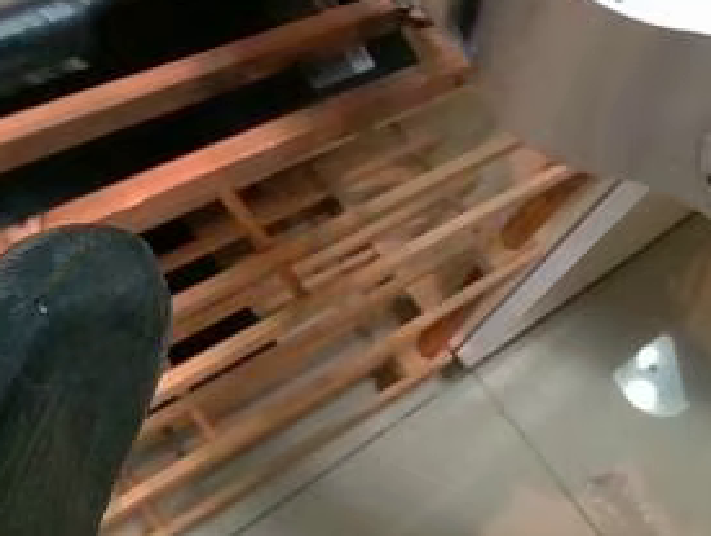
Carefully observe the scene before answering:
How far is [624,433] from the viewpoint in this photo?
0.973m

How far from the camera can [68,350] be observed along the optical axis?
0.256 ft

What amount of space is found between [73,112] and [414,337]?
582 mm

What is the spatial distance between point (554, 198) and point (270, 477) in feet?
1.092

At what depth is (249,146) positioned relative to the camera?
0.292 metres

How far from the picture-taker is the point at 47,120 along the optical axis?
262 millimetres

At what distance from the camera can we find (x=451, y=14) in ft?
0.640

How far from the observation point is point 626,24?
0.532 ft

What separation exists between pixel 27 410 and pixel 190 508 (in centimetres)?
78.5

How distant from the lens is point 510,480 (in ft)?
3.012

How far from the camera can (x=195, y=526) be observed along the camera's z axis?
0.831 m

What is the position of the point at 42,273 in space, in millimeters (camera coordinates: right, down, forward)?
(-24, 0, 82)

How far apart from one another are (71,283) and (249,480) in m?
0.791

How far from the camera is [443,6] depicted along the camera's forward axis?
19.5 cm

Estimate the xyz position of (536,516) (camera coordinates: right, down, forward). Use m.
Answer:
(0.155, 0.210, 0.913)

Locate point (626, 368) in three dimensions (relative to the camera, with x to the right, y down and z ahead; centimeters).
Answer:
(25.8, 9.5, 100.1)
